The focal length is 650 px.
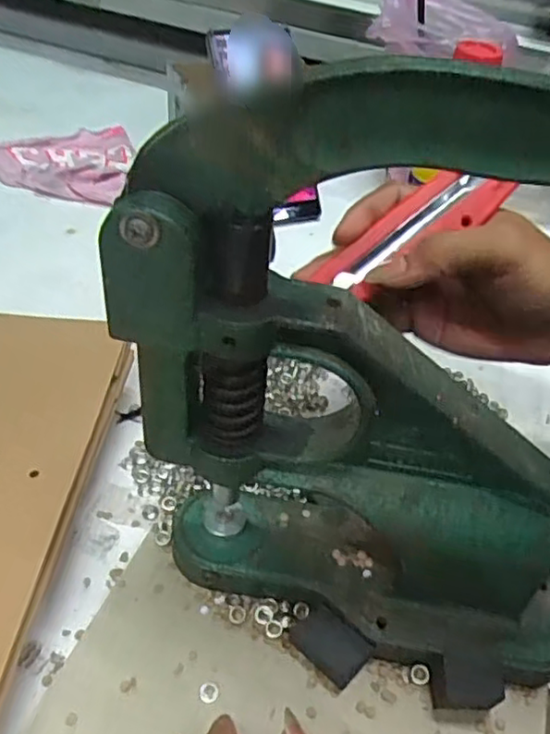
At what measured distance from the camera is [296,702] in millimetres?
288

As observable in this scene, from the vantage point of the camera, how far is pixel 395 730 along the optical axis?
0.284 meters

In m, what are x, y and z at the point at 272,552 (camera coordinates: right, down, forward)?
(-0.001, 0.091, 0.317)

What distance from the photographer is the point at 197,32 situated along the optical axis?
0.752 metres

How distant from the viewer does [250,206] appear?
0.201 m

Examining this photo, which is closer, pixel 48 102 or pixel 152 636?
pixel 152 636

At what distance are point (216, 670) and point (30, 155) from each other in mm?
523

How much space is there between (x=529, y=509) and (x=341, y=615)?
0.099 meters

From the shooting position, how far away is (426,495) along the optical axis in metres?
0.273

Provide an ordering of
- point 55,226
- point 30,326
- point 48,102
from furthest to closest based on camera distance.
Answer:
point 48,102, point 55,226, point 30,326

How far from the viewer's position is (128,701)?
0.925 feet

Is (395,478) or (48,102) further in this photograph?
(48,102)

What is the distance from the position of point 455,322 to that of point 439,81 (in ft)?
0.617

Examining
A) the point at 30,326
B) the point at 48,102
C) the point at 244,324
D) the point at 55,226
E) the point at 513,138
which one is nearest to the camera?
the point at 513,138

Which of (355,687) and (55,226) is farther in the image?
(55,226)

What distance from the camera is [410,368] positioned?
0.233 m

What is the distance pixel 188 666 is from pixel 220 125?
234 mm

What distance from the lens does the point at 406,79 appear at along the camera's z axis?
0.574 ft

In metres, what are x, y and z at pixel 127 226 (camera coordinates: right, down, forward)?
(-0.044, -0.042, 0.196)

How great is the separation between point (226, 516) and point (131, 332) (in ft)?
0.424

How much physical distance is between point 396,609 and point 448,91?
0.226 metres

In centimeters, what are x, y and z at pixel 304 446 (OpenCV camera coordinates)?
(1.2, 3.3, 26.9)

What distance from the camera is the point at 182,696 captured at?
0.286 metres
